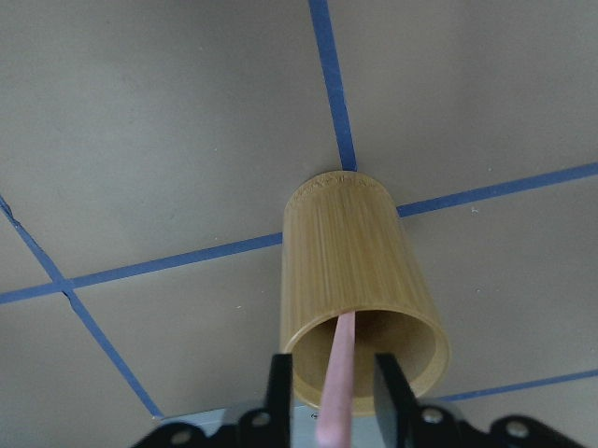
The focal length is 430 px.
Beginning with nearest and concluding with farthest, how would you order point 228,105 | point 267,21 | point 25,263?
point 267,21
point 228,105
point 25,263

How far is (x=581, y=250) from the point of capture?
0.33m

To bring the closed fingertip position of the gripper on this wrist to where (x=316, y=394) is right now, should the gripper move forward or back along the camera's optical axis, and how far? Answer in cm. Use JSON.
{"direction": "forward", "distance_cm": 6.6}

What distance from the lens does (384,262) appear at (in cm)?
21.4

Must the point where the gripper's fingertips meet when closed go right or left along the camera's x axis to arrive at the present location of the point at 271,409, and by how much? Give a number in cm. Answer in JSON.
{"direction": "left", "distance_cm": 2.0}

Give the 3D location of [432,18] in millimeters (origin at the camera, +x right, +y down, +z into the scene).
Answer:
(73, -114, 240)

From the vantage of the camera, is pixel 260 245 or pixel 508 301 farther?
pixel 508 301

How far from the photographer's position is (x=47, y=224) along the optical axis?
309mm

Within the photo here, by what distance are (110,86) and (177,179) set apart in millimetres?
69

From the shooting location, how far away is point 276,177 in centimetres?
29.3

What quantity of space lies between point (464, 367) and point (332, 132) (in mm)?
271

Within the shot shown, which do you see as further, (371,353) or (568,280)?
(568,280)

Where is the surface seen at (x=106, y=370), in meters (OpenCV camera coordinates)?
(-0.179, 0.134, 0.399)

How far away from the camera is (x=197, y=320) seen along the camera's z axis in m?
0.37

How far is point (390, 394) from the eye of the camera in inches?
5.08

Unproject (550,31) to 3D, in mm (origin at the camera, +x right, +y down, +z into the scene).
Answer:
(142, -110, 245)

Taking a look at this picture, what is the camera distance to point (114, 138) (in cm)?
27.5

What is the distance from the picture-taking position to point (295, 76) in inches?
10.07

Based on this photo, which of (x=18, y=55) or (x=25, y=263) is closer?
(x=18, y=55)

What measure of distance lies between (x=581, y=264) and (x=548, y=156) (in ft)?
0.36

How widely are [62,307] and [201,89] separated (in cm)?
22.3

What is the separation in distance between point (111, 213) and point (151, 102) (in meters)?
0.09

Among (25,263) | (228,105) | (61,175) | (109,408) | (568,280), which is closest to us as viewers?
(228,105)

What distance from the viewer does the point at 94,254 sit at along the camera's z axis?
0.33 m

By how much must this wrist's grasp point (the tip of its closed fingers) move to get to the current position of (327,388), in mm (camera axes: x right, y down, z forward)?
(-2, 4, 3)

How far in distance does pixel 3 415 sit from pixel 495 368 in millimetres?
490

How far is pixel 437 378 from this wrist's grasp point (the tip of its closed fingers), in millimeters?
80
